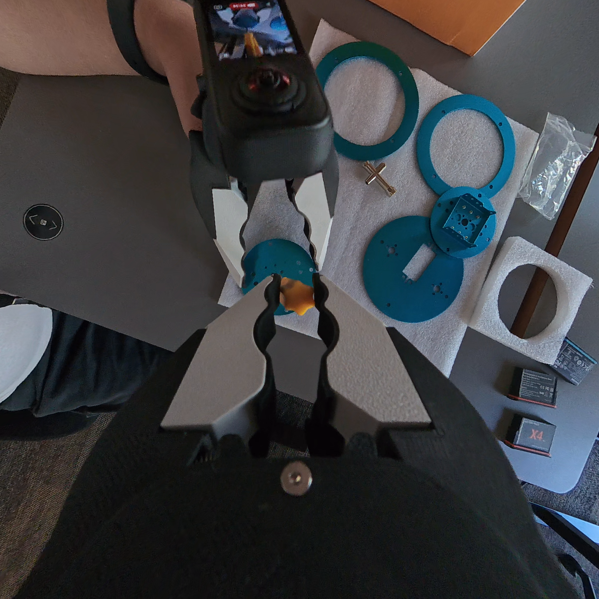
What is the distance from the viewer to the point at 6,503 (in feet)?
3.034

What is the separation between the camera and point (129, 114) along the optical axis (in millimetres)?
255

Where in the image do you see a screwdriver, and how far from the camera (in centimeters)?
(297, 297), 13.7 centimeters

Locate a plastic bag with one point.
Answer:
(556, 170)

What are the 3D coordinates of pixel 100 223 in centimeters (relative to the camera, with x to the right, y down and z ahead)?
(-19.9, -7.6, 25.7)

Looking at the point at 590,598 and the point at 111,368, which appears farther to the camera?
the point at 590,598

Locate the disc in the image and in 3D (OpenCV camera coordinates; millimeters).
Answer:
[269,259], at (-30, -41, 261)

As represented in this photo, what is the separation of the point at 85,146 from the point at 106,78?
0.224 feet

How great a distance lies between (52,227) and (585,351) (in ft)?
2.056

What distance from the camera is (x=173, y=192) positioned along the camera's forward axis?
0.863 feet

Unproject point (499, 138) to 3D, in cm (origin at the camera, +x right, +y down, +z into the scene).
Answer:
(23.1, -18.6, 29.5)

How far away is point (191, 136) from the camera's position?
0.161 m

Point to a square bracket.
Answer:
(464, 223)

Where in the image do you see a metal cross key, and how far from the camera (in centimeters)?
(379, 178), 27.6 centimeters

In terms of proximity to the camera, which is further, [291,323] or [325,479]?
[291,323]

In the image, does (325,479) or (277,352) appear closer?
(325,479)

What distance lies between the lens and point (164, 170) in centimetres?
26.1

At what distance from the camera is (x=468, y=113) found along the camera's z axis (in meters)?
0.290

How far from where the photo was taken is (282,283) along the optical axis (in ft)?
0.463

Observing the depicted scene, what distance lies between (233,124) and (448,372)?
32.9 cm

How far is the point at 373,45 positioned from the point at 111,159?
0.295 meters

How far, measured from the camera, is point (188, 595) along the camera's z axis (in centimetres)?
3.7
